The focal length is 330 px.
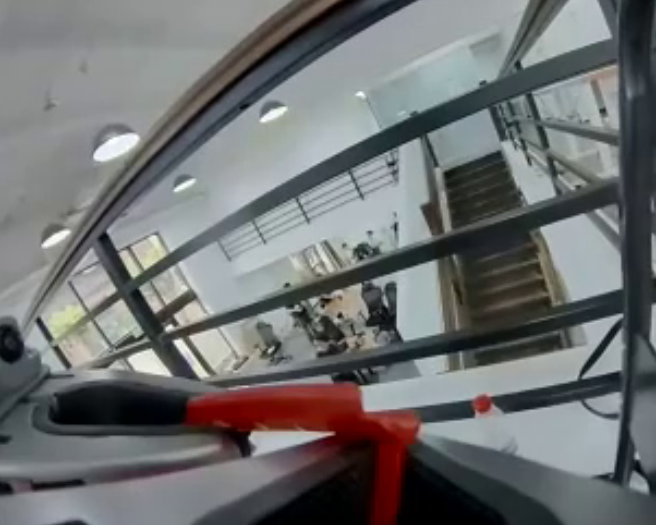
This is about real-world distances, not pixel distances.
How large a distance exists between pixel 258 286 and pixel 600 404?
7.987 metres

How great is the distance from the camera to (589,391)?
452 millimetres

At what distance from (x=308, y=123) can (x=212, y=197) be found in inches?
115.86

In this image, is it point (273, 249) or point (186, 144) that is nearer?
point (186, 144)

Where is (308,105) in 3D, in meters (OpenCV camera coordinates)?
(-0.471, -3.264, 6.558)

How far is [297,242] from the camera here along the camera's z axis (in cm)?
765.1

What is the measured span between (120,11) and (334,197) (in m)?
5.148

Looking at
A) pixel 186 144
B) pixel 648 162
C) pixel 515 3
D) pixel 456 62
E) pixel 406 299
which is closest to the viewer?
pixel 648 162

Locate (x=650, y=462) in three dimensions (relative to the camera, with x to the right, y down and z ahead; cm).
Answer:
(29.7, 19.3, 18.8)

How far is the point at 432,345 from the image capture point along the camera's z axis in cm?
56.6

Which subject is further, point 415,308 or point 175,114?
point 415,308

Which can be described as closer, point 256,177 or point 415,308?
point 415,308

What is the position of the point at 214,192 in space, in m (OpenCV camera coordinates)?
(-2.742, -1.667, 7.817)

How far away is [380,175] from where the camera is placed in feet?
22.113

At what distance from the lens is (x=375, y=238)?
22.593 ft

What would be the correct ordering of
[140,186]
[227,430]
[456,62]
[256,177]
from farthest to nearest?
[256,177] > [456,62] > [140,186] > [227,430]

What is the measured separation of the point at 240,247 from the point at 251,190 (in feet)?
4.929

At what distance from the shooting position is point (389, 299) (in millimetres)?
6950

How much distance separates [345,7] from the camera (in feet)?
1.258

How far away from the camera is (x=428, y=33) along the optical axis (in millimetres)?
5014

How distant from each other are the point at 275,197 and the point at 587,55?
1.708 feet

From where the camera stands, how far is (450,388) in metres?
0.871

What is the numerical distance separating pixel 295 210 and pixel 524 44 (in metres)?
6.749
